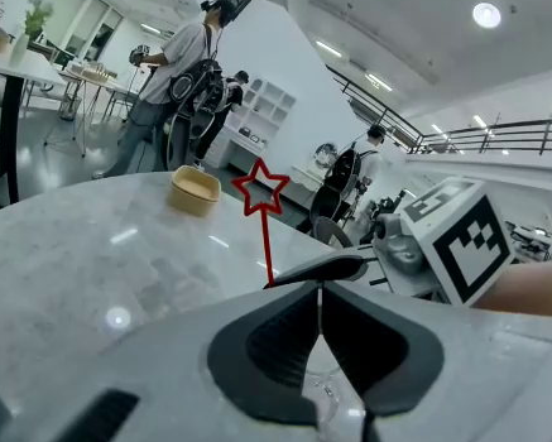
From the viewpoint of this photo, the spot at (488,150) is 2.1m away.
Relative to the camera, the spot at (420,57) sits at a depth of 3.0m.
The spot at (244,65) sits 3.0m from the camera.
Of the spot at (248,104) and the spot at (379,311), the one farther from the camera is the spot at (248,104).
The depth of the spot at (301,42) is 2.7m.
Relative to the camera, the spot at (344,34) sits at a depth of 3.7m.
